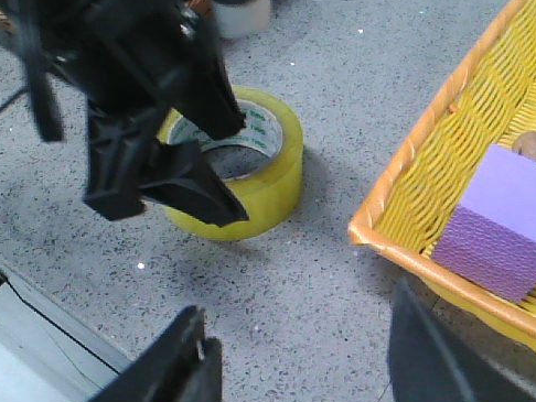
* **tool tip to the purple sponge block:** 219 mm.
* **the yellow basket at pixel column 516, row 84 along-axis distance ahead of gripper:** 355 mm.
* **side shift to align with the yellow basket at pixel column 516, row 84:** Right: 180 mm.
